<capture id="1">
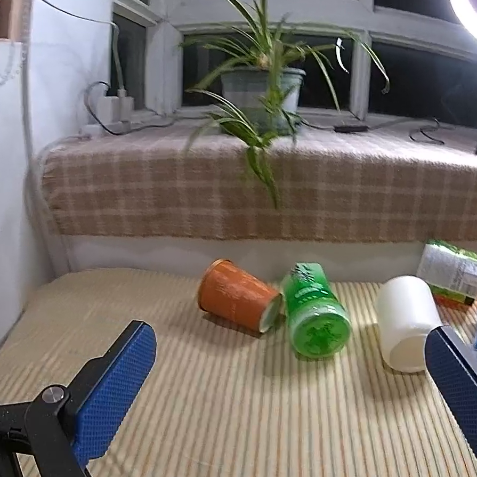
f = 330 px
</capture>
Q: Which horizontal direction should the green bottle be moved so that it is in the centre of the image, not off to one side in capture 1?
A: left
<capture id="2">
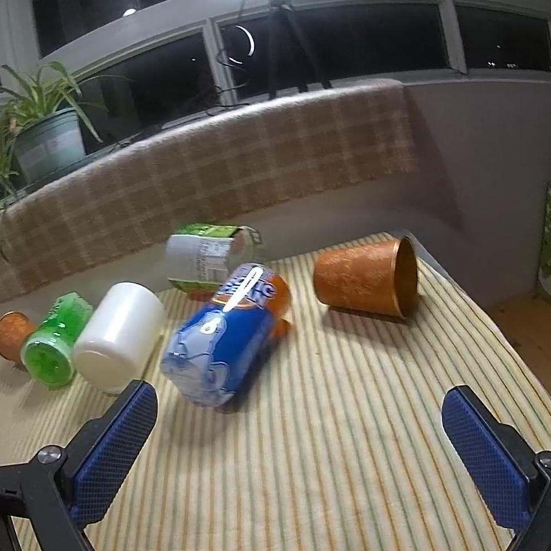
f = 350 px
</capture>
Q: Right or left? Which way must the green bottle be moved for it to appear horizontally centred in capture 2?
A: right
